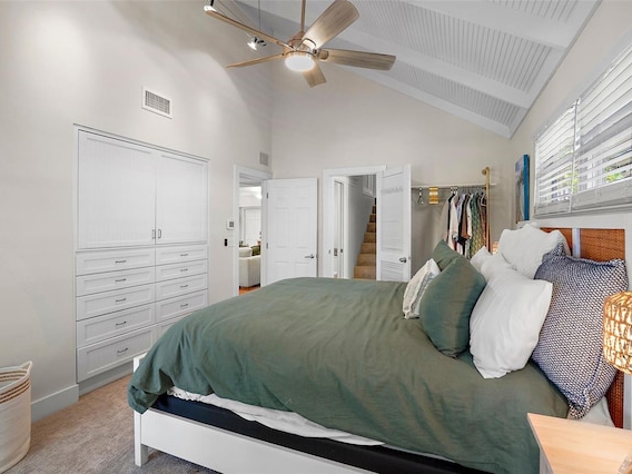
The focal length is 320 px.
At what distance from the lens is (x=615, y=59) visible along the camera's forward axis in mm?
1337

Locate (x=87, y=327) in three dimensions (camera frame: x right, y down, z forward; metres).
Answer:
(-1.77, 0.70, 2.49)

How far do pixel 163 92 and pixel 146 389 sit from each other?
2.74 meters

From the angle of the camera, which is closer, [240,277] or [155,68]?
[155,68]

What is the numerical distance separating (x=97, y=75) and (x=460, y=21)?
278 cm

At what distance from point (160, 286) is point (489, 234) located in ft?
11.7

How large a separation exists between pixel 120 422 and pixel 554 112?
11.5 ft

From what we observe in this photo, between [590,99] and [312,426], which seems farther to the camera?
[590,99]

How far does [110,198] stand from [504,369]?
2936mm

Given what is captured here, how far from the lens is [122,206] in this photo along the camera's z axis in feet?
9.09

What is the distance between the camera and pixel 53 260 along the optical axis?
2.27 m

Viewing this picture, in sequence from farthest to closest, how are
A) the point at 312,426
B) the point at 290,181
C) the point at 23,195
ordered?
1. the point at 290,181
2. the point at 23,195
3. the point at 312,426

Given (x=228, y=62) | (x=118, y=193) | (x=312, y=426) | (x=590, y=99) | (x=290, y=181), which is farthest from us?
(x=290, y=181)

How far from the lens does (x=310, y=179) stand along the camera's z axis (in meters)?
4.69

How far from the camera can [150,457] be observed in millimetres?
1776

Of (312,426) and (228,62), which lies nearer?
(312,426)

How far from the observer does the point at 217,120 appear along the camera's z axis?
3.86 m

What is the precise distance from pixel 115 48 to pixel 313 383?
3055 mm

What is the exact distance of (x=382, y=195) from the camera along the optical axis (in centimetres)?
412

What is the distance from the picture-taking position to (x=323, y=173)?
468 centimetres

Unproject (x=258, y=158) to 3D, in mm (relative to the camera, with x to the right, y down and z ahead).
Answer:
(-829, -1136, 4639)

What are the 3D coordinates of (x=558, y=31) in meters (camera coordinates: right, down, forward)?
(1.38, -1.17, 1.82)

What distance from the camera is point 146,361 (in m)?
1.63
